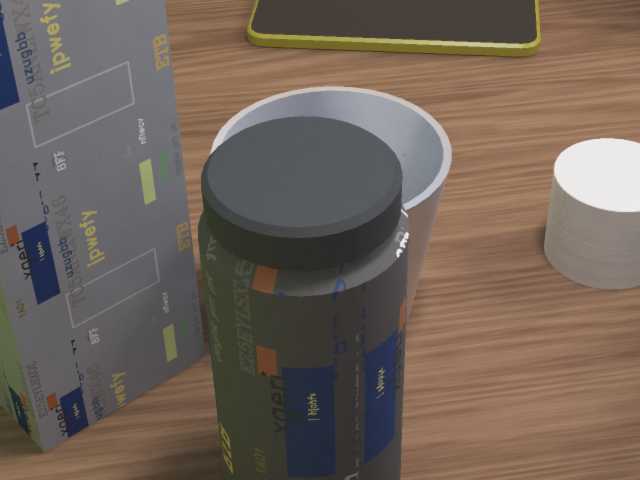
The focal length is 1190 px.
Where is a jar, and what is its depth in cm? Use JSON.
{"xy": [306, 300], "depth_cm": 31.6}
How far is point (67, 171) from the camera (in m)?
0.369
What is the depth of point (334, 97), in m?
0.464
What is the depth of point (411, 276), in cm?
44.0
